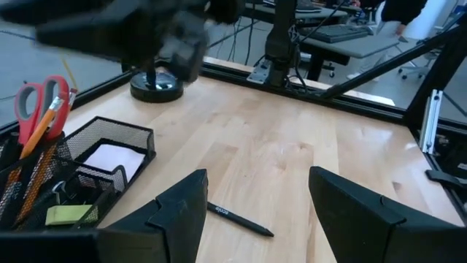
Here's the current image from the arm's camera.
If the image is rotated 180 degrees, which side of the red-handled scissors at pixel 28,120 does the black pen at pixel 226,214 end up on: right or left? Left.
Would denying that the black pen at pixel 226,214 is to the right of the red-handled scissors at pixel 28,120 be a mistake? Yes.
